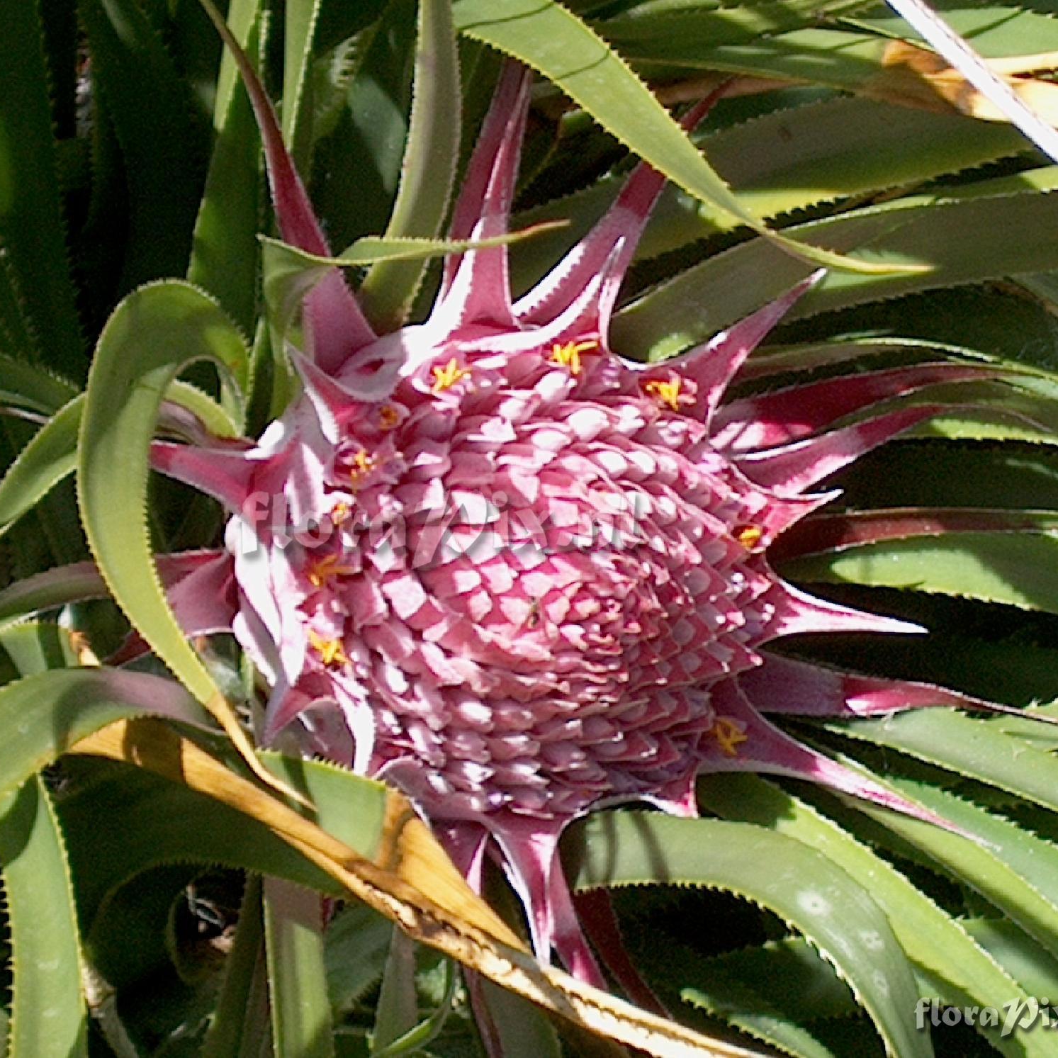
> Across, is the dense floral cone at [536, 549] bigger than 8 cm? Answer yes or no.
Yes
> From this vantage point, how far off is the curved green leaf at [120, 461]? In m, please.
0.57 m
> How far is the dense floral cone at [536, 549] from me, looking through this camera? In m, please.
0.63 m
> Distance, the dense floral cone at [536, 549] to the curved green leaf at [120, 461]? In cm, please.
12 cm
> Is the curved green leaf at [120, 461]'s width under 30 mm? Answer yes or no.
Yes
